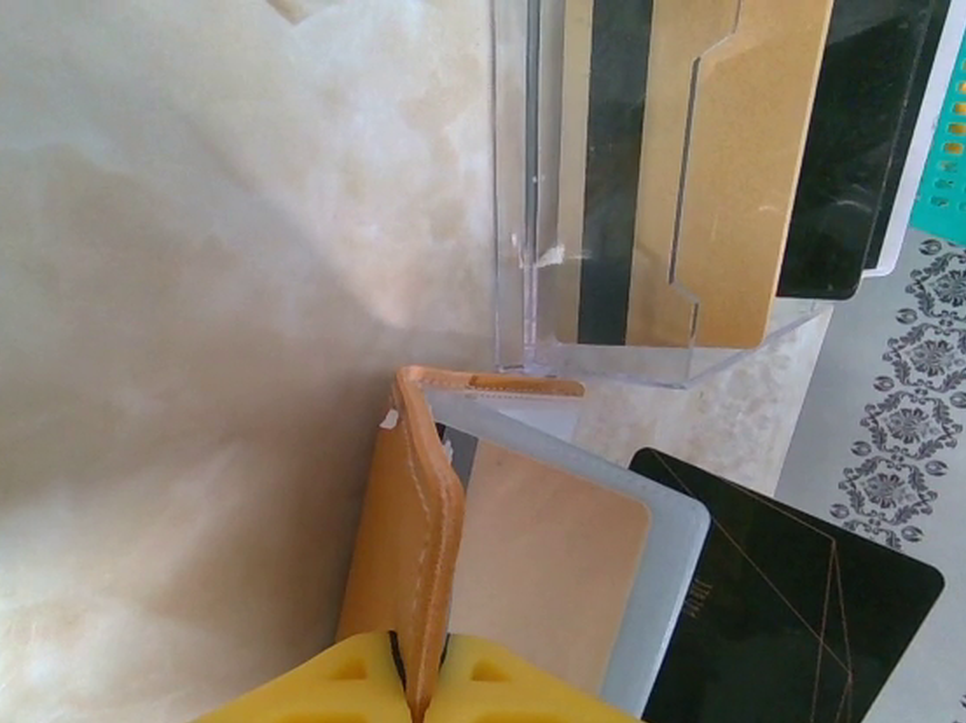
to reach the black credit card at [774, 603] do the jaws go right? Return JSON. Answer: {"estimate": true}
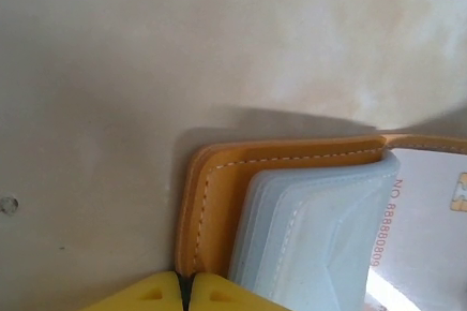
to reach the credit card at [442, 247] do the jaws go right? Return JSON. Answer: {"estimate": true}
